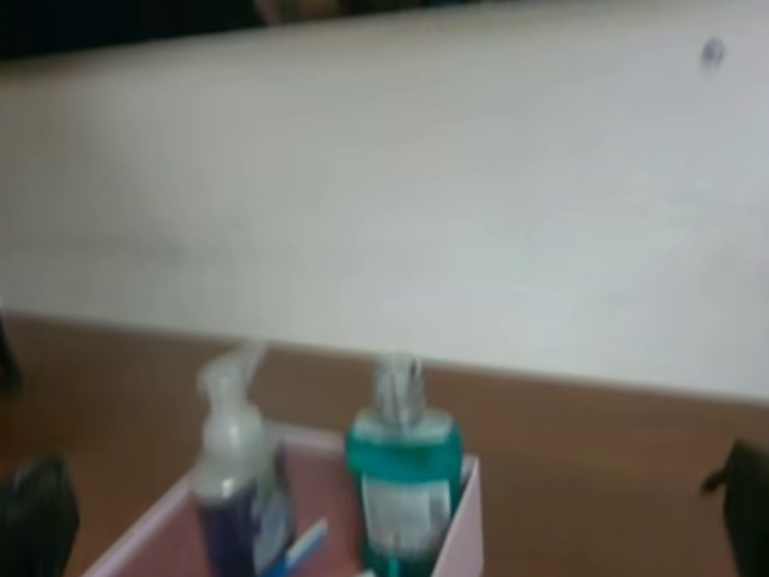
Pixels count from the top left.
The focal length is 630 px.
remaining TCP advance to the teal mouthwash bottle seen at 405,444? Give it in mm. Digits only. 236
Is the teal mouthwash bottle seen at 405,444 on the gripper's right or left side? right
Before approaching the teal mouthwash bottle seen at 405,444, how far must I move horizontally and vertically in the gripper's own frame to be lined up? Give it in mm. right by 17, down by 199
